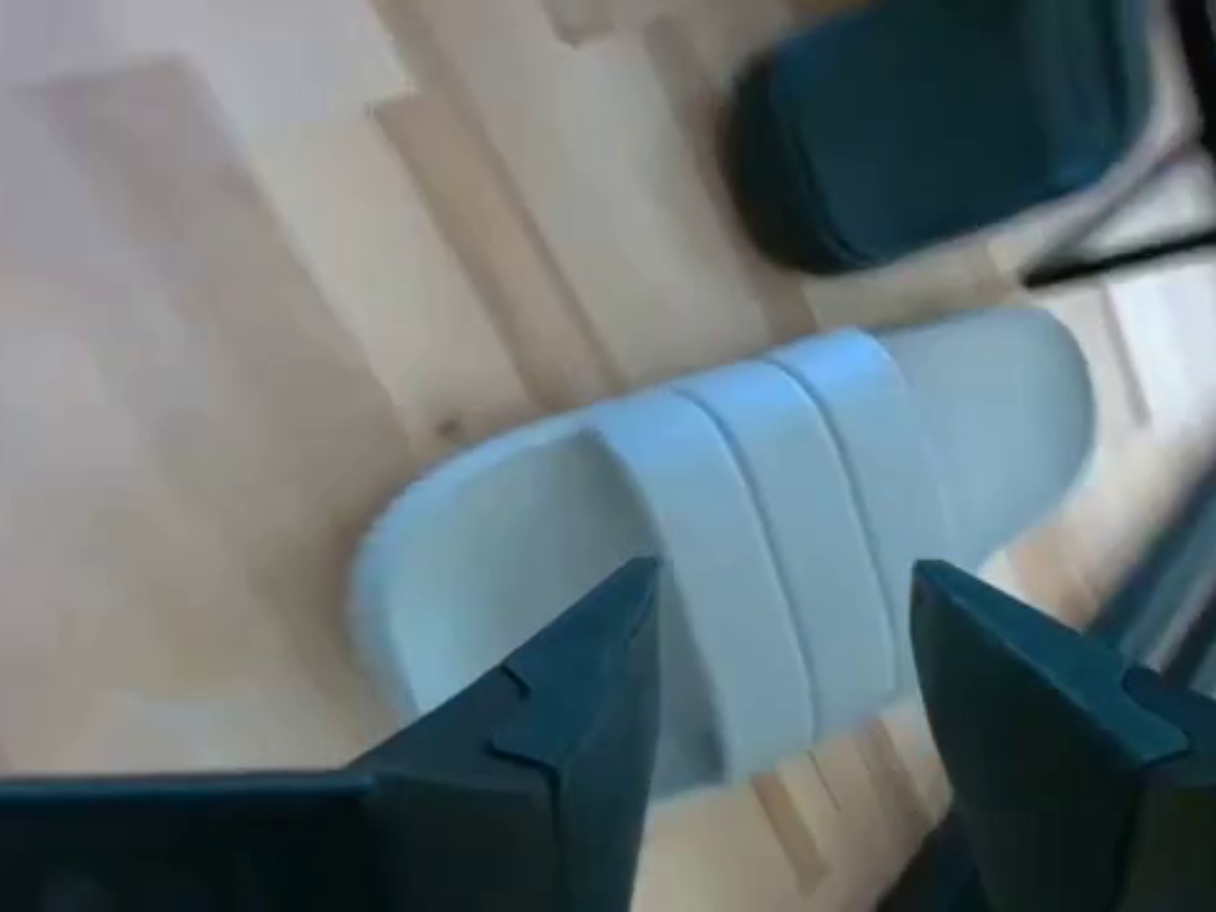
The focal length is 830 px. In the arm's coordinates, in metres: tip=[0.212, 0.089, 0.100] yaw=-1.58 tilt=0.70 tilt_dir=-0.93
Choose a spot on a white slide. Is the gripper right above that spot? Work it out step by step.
White slide: at (855, 454)
Going straight down, the gripper lands at: (541, 547)
Offset right in the picture ≈ 0.073 m
Offset up in the picture ≈ 0.023 m
Picture right, in the arm's axes = (cos(yaw), sin(yaw)) = (cos(-1.58), sin(-1.58)) = (-0.009, -1.000)
Picture up, in the arm's axes = (-sin(yaw), cos(yaw)) = (1.000, -0.009)
Move = offset right · picture right + offset up · picture up = 0.073 · (-0.009, -1.000) + 0.023 · (1.000, -0.009) = (0.022, -0.073) m
Goal = tip + move = (0.212, 0.089) + (0.022, -0.073) = (0.234, 0.016) m
Length of the move = √(0.022² + (-0.073)²) = 0.076 m
Lined up (within 0.02 m)? 0.076 ≥ 0.02, so no
